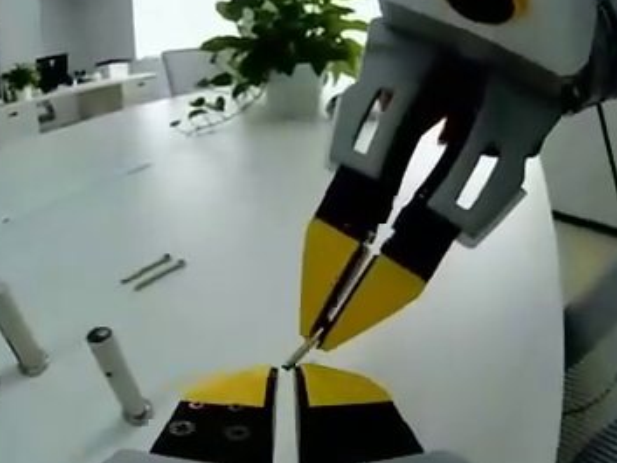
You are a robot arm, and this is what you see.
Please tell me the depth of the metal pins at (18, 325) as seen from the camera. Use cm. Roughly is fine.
The depth is 17 cm.

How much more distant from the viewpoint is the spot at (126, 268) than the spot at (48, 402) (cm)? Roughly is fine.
Around 13 cm deeper.

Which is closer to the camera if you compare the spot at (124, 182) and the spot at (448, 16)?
It's the spot at (448, 16).

